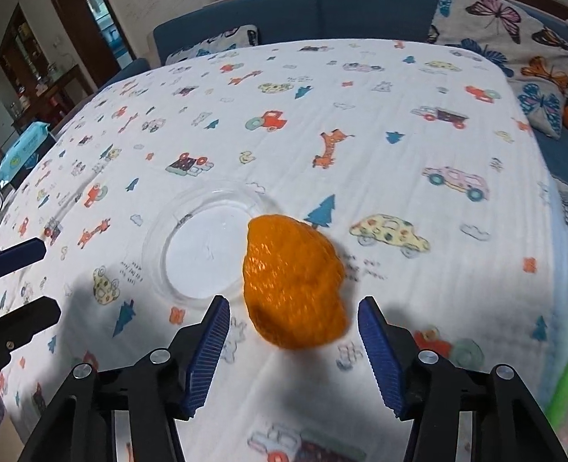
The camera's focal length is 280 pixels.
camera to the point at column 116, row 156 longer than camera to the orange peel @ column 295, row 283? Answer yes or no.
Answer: Yes.
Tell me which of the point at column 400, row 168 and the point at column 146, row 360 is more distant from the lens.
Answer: The point at column 400, row 168.
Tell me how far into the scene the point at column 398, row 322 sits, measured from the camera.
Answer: Around 13 cm.
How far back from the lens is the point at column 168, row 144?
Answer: Around 30 cm.
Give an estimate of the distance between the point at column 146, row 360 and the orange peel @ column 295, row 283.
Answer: Around 8 cm.
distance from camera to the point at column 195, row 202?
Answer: Around 22 cm.
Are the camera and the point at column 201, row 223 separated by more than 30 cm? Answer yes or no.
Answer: No.
